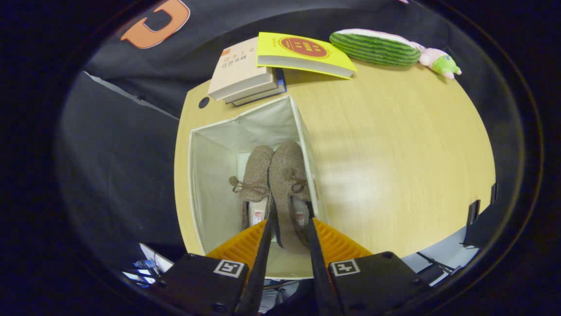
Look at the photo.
(1) Using depth, how far is the yellow book at (303, 52) from the open white fabric storage box at (212, 184)?
Solution: 406 millimetres
(2) Let me know the depth of the open white fabric storage box at (212, 184).
Solution: 287 millimetres
(3) Give me the depth of the yellow book at (303, 52).
Solution: 314 millimetres
(4) How far away from the viewer does the surface at (342, 123) sit?
Solution: 356 millimetres
(5) Judging from the image, how far is the surface at (361, 122) from the surface at (360, 207)?
Solution: 226 millimetres
(6) So which is further, the surface at (361, 122) or the surface at (327, 229)?
Solution: the surface at (361, 122)
(7) Is the surface at (341, 77) nearer the camera than the surface at (360, 207) is? (Y/N)
Solution: N
